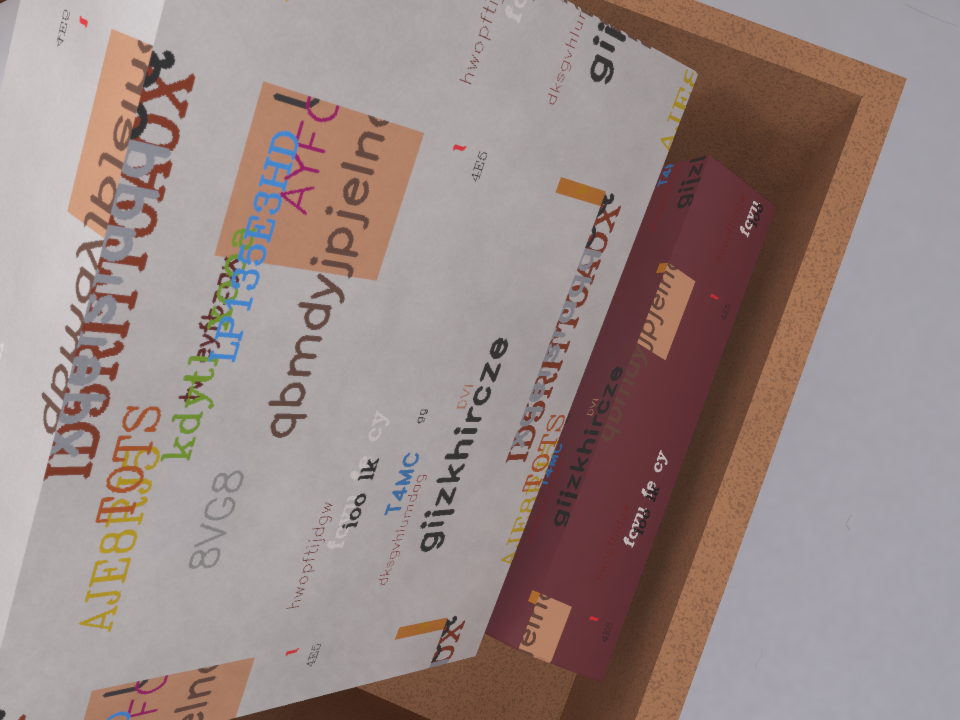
Depth to the surface at 440,91, please. Report lengths in cm. Reply in plain English.
The camera is 21.9 centimetres from the surface at 440,91.
Is it the surface at 530,673 or the surface at 671,400 that's closer to the camera? Reply in plain English.
The surface at 671,400, it seems.
Judge whether the surface at 181,262 lies more than 8 centimetres away from the camera.
yes
Please tell me whether the surface at 639,85 or the surface at 681,153 is farther from the camera. Reply in plain English.
The surface at 681,153 is more distant.
What's the depth of the surface at 256,114 in this frame? Report lengths in cm. Reply in plain English.
The depth is 19.0 centimetres.
